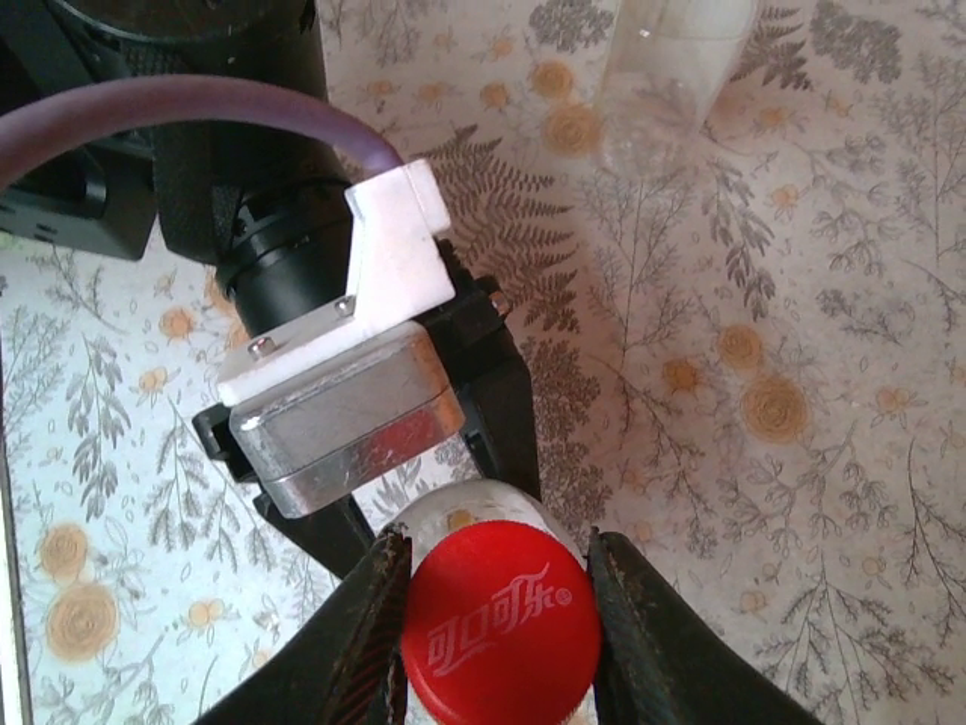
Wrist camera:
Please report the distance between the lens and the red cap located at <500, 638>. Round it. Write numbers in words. Eight centimetres.
